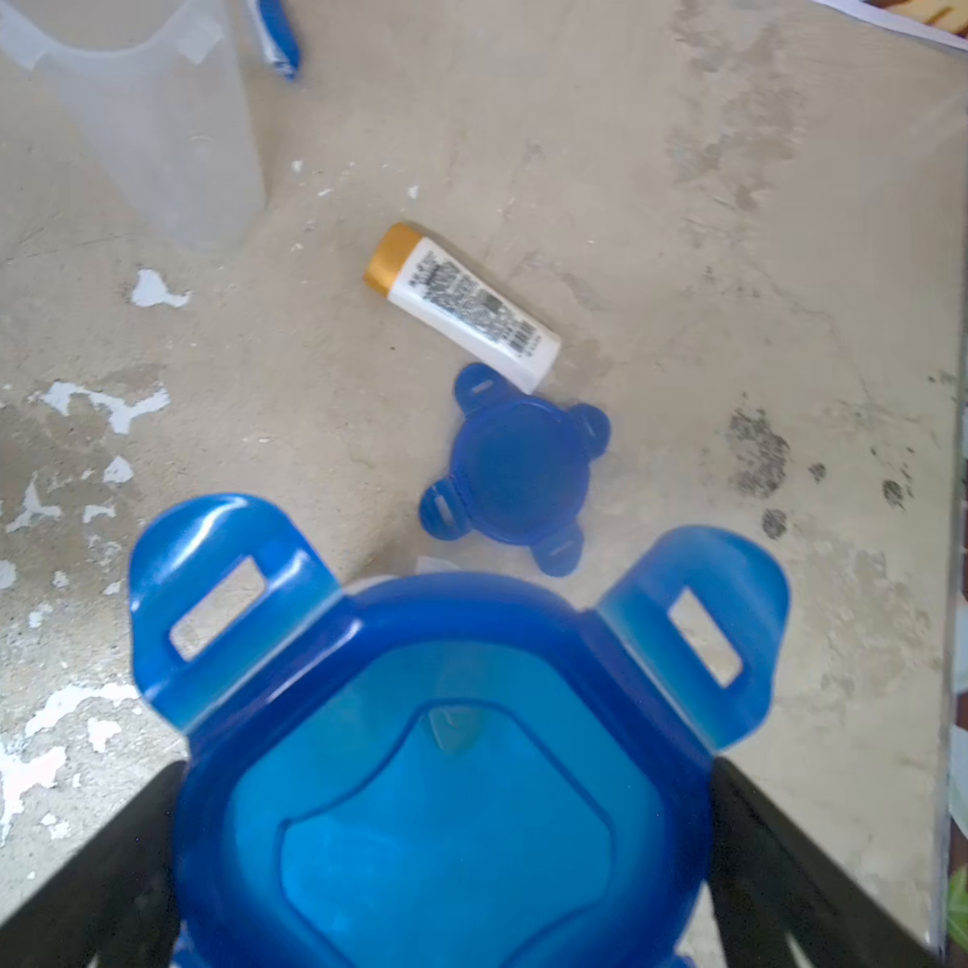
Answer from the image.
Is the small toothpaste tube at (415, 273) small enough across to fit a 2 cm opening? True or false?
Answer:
false
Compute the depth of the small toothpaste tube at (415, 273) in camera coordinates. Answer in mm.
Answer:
It's about 311 mm away.
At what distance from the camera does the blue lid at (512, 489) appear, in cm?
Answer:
Approximately 32.7 cm.
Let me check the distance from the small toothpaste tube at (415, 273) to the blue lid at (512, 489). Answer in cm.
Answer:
It's about 12.9 cm.
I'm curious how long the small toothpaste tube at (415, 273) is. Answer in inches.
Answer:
About 4.7 in.
